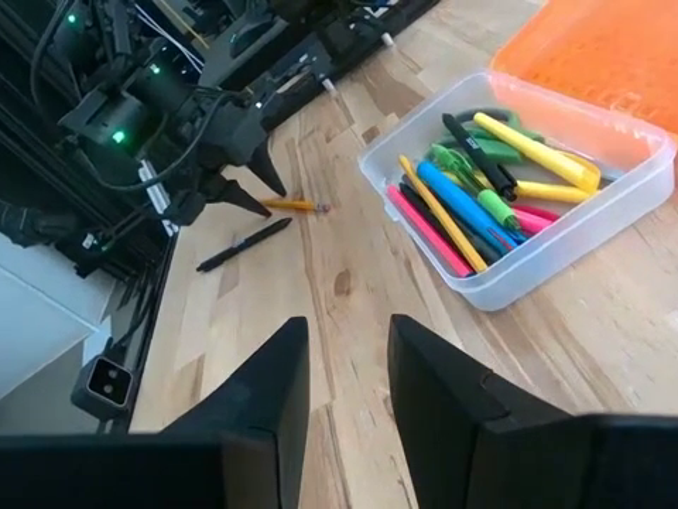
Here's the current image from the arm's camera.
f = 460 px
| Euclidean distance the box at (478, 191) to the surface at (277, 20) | 85.6 centimetres |
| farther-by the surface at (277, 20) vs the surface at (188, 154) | 56.8 centimetres |
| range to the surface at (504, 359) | 25.3 centimetres |
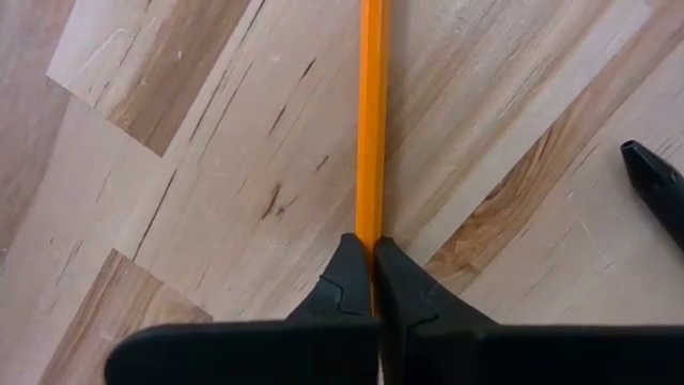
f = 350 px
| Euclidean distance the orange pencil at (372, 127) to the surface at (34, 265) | 12.7 centimetres |
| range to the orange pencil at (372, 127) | 9.1 centimetres |
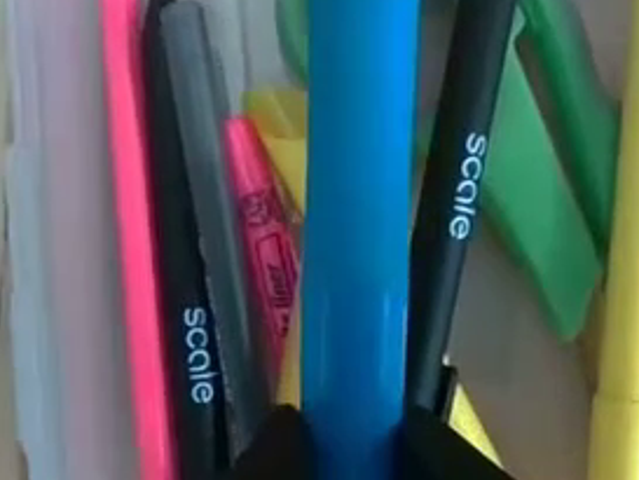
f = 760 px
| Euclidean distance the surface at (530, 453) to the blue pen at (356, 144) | 8.4 centimetres |
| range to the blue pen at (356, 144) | 9.1 centimetres |
